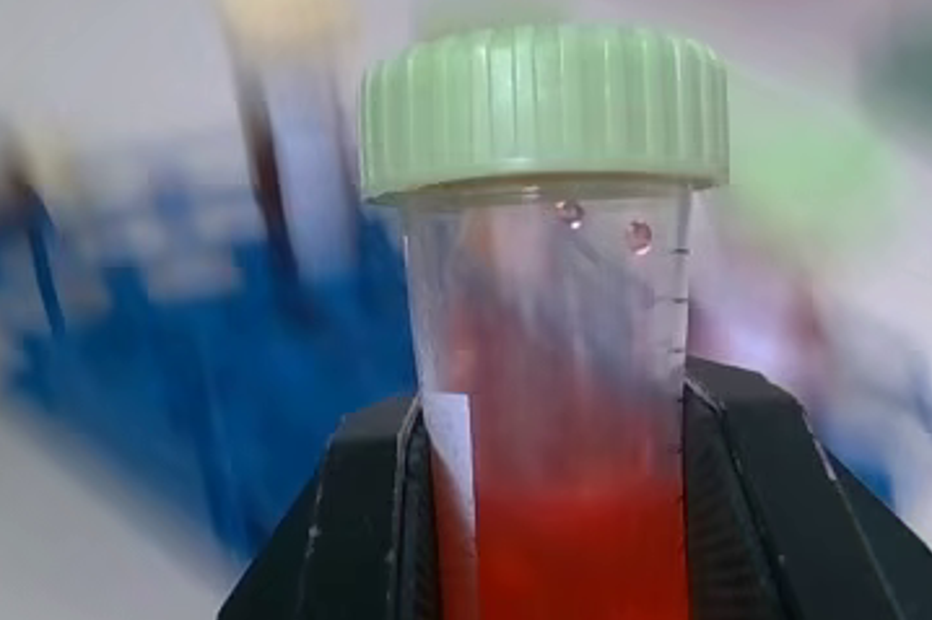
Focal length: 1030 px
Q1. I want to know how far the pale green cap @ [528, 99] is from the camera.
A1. 7.9 centimetres

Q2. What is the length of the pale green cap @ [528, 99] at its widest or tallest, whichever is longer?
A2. 3.1 centimetres

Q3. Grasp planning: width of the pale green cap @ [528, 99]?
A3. 1.1 centimetres

